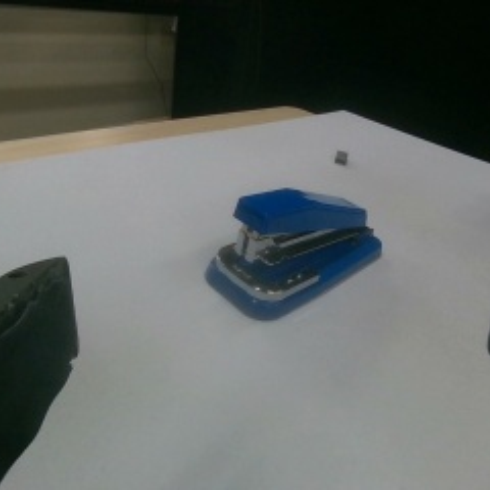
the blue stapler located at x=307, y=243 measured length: 4.2 inches
